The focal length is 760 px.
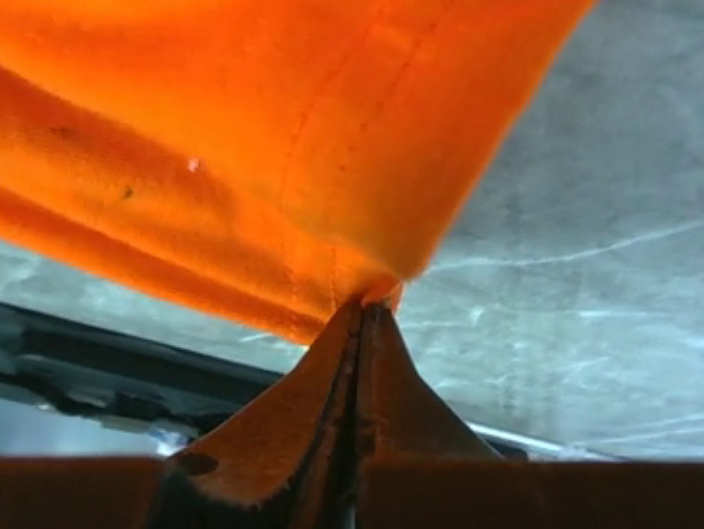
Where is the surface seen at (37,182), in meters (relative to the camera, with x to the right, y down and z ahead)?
(-0.059, -0.016, 0.145)

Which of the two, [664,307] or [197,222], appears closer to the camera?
[197,222]

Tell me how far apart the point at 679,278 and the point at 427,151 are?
0.245ft

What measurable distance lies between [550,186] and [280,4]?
6.0 cm

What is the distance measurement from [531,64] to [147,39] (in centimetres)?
5.6

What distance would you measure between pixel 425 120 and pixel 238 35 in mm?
30

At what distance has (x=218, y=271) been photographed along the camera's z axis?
16.2 centimetres

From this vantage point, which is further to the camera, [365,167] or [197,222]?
[197,222]

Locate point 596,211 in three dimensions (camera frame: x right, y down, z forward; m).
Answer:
(0.047, -0.010, 0.142)

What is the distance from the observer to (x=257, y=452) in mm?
80

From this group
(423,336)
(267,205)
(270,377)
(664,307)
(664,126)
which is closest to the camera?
(664,126)

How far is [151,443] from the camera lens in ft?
1.230

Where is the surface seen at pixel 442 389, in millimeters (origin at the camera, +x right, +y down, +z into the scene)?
(31, 42, 258)

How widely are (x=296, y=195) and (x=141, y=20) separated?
0.128 ft

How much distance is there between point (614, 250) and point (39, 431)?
0.339 meters

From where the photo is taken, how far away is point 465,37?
10.1 centimetres

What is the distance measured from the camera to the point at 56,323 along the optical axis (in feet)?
0.840

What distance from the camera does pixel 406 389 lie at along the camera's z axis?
0.329 feet

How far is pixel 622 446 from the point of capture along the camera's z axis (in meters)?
0.293

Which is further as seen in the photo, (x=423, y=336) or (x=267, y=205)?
(x=423, y=336)

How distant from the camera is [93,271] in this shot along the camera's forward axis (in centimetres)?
17.2

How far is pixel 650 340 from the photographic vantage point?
0.637 feet

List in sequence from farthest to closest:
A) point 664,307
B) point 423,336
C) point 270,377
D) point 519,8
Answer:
point 270,377 → point 423,336 → point 664,307 → point 519,8
